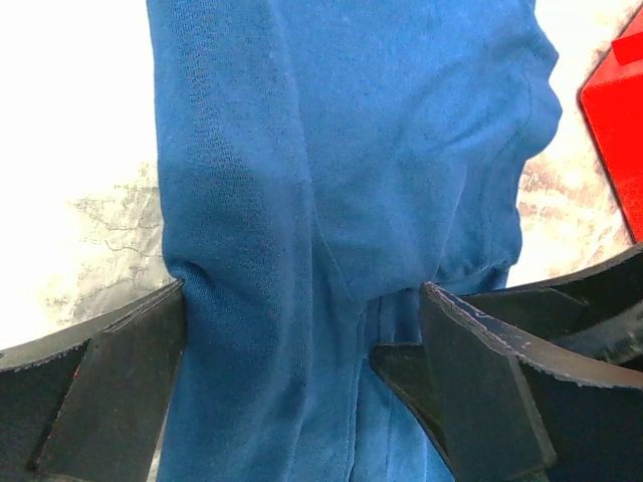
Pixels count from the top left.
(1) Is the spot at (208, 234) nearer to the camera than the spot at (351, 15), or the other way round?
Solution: The spot at (208, 234).
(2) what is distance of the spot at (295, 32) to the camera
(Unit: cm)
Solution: 15.7 cm.
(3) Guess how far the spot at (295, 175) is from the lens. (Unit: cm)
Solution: 15.3 cm.
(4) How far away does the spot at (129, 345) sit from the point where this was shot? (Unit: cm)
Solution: 10.0 cm.
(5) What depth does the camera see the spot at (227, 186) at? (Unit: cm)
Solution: 13.8 cm.
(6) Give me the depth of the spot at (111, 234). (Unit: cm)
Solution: 13.9 cm.
